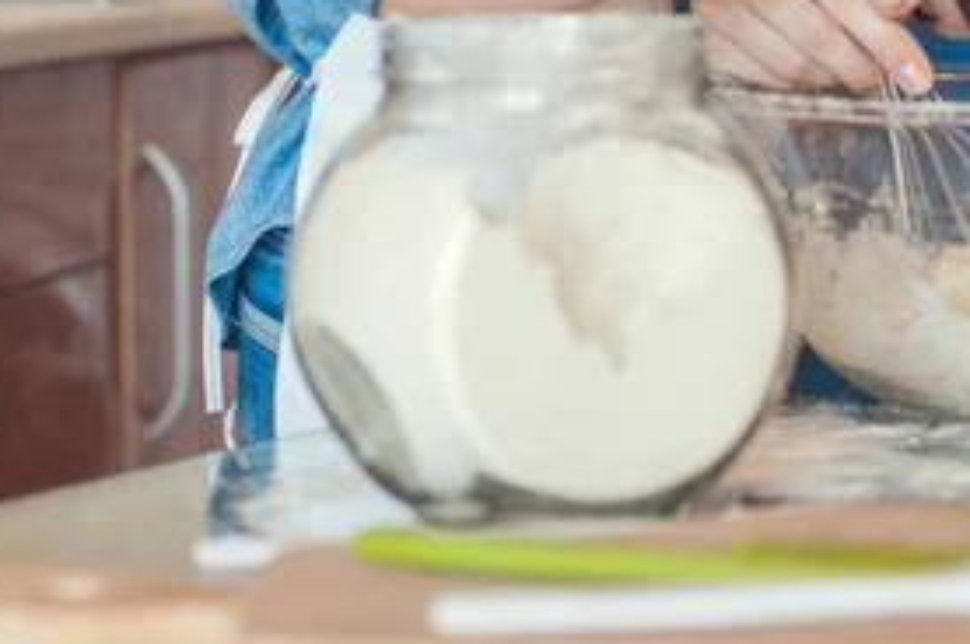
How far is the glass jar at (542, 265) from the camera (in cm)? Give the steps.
Endpoints: (286, 278), (794, 278)
Actual span ≈ 13.5 cm
Apparent span = 794 - 286 = 508 px
Focal length ≈ 2790 px
Distance from the camera = focal length · actual span / apparent span = 2790 · 13.5 / 508 = 74.1 cm
